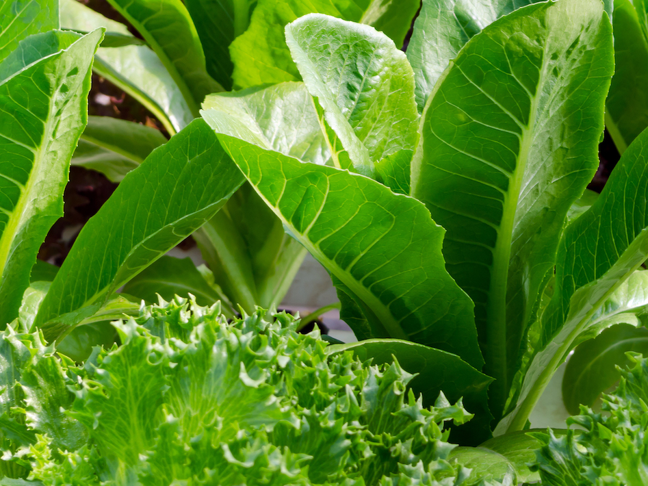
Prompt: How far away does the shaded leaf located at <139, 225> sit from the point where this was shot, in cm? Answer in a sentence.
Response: The shaded leaf located at <139, 225> is at a depth of 77.8 centimeters.

